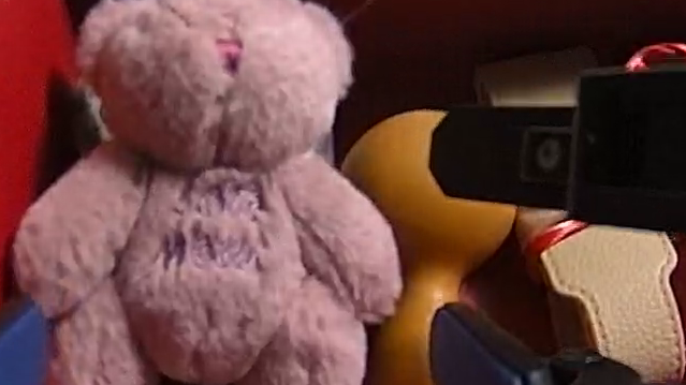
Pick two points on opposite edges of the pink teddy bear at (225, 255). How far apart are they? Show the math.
True size ≈ 9.8 cm
Opposite edges: (13, 263), (396, 250)
Apparent size = √((396 − 13)² + (263 − 250)²) = 383 px
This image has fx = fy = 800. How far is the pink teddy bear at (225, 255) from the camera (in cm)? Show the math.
Depth = focal length × true size ÷ apparent size = 800 × 9.8 ÷ 383 = 20.5 cm
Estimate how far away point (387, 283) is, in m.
0.205
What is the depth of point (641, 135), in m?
0.084
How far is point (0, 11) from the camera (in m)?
0.199
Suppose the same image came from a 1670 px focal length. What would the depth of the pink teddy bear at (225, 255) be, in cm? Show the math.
Depth = focal length × true size ÷ apparent size = 1670 × 9.8 ÷ 383 = 42.7 cm
